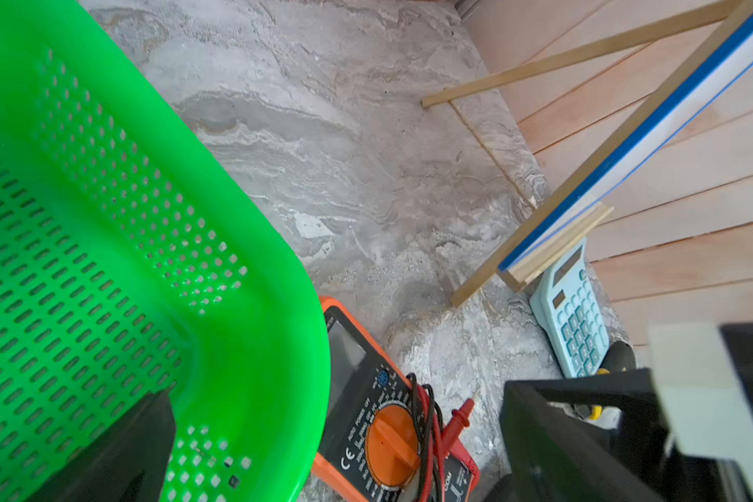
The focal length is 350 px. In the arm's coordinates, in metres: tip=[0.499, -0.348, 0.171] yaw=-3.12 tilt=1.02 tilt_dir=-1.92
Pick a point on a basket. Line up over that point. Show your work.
Basket: at (69, 271)
Going straight down, the gripper lands at: (228, 394)
Offset right in the picture ≈ -0.087 m
Offset up in the picture ≈ 0.057 m
Picture right, in the arm's axes = (cos(yaw), sin(yaw)) = (cos(-3.12), sin(-3.12)) = (-1.000, -0.022)
Picture up, in the arm's axes = (-sin(yaw), cos(yaw)) = (0.022, -1.000)
Move = offset right × picture right + offset up × picture up = -0.087 × (-1.000, -0.022) + 0.057 × (0.022, -1.000) = (0.088, -0.055) m
Goal = tip + move = (0.499, -0.348) + (0.088, -0.055) = (0.587, -0.403) m
Distance to move = √(0.088² + (-0.055)²) = 0.104 m
Already lined up (within 0.02 m)? 0.104 ≥ 0.02, so no
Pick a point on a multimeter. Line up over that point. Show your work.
Multimeter: at (368, 448)
Going straight down, the gripper lands at: (228, 394)
Offset right in the picture ≈ 0.087 m
Offset up in the picture ≈ -0.028 m
Picture right, in the arm's axes = (cos(yaw), sin(yaw)) = (cos(-3.12), sin(-3.12)) = (-1.000, -0.022)
Picture up, in the arm's axes = (-sin(yaw), cos(yaw)) = (0.022, -1.000)
Move = offset right × picture right + offset up × picture up = 0.087 × (-1.000, -0.022) + (-0.028) × (0.022, -1.000) = (-0.088, 0.026) m
Goal = tip + move = (0.499, -0.348) + (-0.088, 0.026) = (0.411, -0.322) m
Distance to move = √((-0.088)² + 0.026²) = 0.092 m
Already lined up (within 0.02 m)? 0.092 ≥ 0.02, so no
